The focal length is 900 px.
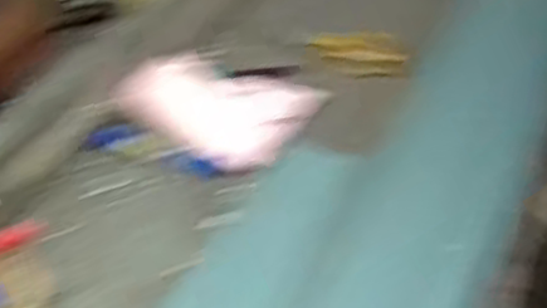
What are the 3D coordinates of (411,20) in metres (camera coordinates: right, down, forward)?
(0.201, -0.194, 1.295)

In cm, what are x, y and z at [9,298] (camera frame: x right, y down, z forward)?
(-20.4, 11.2, 70.4)

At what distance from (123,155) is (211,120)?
0.307 ft

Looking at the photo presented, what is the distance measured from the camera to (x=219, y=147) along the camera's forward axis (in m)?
0.87

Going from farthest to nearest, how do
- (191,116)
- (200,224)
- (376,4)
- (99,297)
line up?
(376,4) > (191,116) > (200,224) > (99,297)

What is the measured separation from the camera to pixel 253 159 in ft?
2.82

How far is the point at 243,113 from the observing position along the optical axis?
2.959 ft

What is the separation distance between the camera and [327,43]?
3.536ft

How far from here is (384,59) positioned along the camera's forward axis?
100.7cm

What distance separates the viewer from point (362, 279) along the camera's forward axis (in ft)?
2.38

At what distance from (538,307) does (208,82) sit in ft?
4.06

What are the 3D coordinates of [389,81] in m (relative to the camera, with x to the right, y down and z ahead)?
(0.129, -0.081, 0.997)

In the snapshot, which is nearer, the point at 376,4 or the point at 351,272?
the point at 351,272

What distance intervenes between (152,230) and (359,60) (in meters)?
0.35

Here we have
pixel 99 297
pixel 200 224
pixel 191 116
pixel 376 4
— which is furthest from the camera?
pixel 376 4

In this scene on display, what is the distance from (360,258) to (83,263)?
0.23 meters

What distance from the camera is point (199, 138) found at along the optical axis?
0.88m

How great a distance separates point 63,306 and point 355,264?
0.23 meters

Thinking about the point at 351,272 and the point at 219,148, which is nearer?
the point at 351,272

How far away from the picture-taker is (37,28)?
926 millimetres

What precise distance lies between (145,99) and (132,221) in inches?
6.24

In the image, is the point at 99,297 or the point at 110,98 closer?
the point at 99,297

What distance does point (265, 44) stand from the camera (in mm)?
1130
